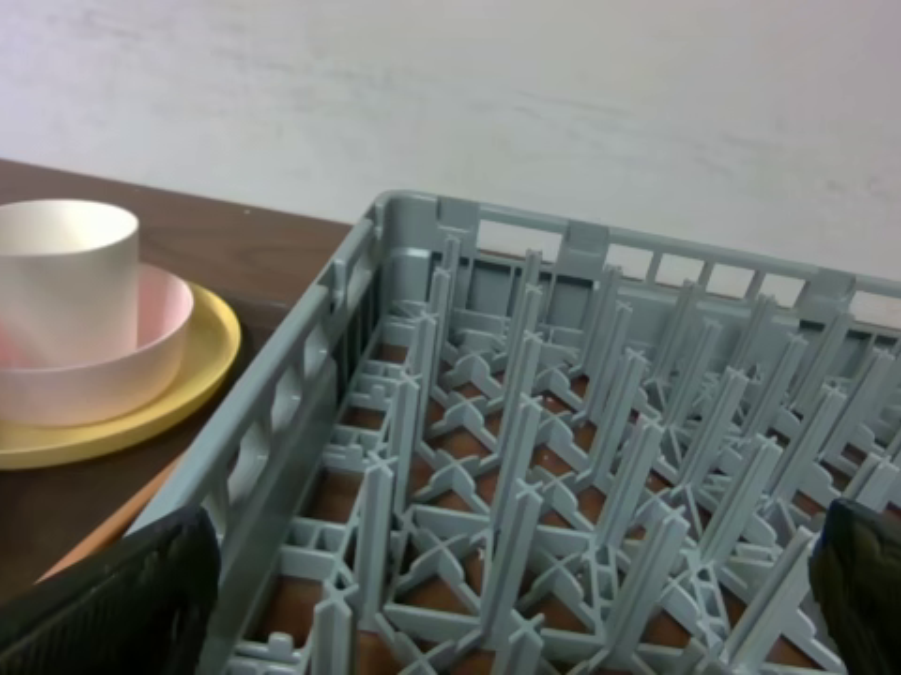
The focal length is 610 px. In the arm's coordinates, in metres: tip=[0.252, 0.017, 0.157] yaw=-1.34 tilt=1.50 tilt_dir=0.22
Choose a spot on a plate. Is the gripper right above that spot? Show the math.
Plate: pixel (192, 366)
Going straight down, the gripper lands: below the image
Error right in the image: about -0.170 m
Error up in the image: about 0.245 m
Image right, in the arm's axes = (cos(yaw), sin(yaw)) = (cos(-1.34), sin(-1.34)) = (0.229, -0.973)
Image up, in the arm's axes = (-sin(yaw), cos(yaw)) = (0.973, 0.229)
Move = error right * image right + error up * image up = -0.170 * (0.229, -0.973) + 0.245 * (0.973, 0.229) = (0.199, 0.222) m
New position = tip + move = (0.252, 0.017) + (0.199, 0.222) = (0.451, 0.239) m
Length of the move = sqrt(0.199^2 + 0.222^2) = 0.298 m
Lined up (within 0.02 m)? 0.298 >= 0.02, so no
